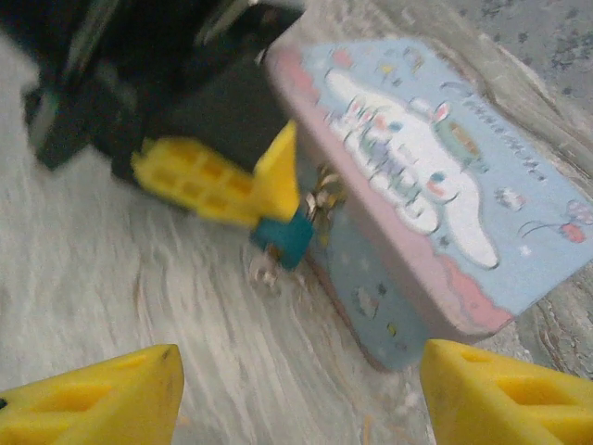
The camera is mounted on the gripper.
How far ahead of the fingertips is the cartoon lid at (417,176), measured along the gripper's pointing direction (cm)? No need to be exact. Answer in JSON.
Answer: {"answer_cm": 9}
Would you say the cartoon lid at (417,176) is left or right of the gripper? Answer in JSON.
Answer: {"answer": "right"}
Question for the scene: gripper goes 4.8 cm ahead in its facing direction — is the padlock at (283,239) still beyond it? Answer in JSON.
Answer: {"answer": true}
